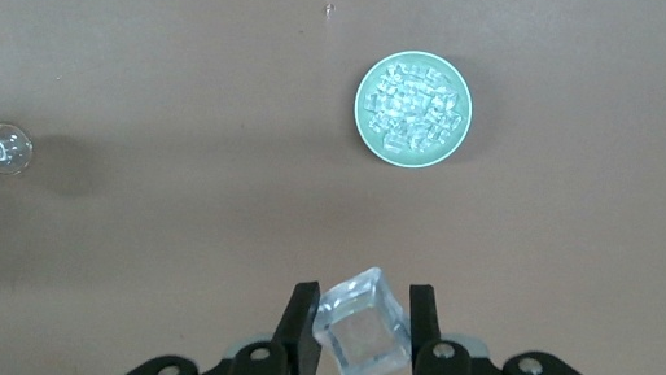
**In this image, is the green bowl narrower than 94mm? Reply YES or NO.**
NO

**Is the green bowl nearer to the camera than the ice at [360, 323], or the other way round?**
the ice

